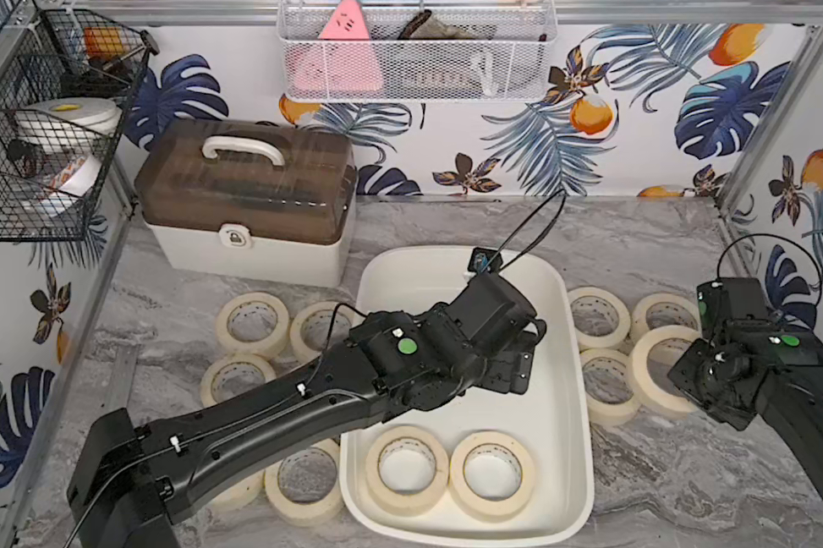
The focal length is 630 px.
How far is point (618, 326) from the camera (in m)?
1.011
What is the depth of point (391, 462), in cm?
90.3
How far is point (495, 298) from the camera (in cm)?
54.3
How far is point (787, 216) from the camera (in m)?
1.092
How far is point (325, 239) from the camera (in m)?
0.995
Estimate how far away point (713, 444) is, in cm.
92.4
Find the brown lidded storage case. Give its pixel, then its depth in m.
(275, 205), 1.009 m
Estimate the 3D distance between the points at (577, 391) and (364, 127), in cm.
59.0
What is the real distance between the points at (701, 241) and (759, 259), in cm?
11.8
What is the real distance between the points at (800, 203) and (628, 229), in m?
0.277
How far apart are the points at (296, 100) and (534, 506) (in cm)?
67.2
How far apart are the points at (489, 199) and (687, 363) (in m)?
0.572
